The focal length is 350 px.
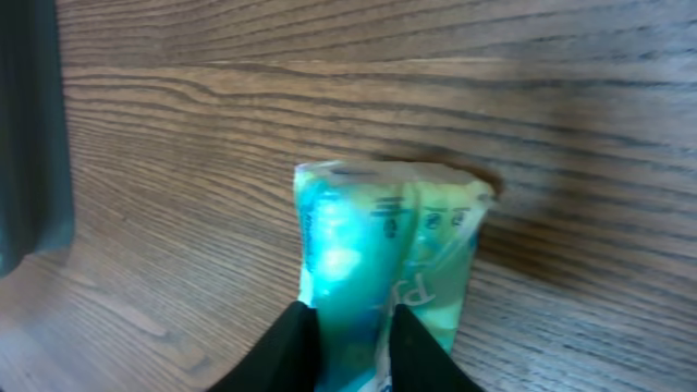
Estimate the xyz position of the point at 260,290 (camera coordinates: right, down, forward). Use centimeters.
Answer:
(-4.4, 4.6, 17.3)

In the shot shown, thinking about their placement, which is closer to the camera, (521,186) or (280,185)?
(521,186)

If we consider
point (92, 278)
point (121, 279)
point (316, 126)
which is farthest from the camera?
point (92, 278)

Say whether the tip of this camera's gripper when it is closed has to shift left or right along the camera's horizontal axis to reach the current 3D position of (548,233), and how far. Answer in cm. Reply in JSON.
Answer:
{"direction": "right", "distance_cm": 5.9}

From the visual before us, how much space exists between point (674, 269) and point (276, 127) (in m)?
0.140

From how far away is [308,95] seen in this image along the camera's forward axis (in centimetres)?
14.1

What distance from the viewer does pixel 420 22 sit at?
11.4 centimetres

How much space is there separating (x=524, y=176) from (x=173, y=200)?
18.2cm

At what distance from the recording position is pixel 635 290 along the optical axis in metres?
0.094

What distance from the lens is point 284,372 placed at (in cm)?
6.6

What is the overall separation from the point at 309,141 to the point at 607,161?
0.100 metres

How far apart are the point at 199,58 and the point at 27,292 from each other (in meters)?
0.365

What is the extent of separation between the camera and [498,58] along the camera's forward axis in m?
0.104

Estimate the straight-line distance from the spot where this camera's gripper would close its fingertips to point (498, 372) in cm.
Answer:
6.0

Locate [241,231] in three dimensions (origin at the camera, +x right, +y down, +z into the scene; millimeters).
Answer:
(-54, 17, 175)

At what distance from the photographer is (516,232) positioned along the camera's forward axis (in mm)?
108

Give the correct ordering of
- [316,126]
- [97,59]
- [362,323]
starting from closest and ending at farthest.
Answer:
[362,323], [316,126], [97,59]

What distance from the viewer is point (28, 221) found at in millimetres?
251

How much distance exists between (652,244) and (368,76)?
3.84 inches

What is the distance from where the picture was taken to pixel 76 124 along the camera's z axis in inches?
9.94

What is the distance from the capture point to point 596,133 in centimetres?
9.4

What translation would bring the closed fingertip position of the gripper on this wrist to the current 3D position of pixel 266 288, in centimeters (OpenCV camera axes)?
(-4.0, 1.0, 7.6)

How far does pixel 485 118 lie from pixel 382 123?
3.5 centimetres

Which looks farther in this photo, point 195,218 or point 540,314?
point 195,218

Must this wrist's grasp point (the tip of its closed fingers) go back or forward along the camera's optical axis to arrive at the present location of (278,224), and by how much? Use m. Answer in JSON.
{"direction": "forward", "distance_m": 0.065}

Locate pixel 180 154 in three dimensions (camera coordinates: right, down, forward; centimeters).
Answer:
(-9.2, -2.3, 19.2)
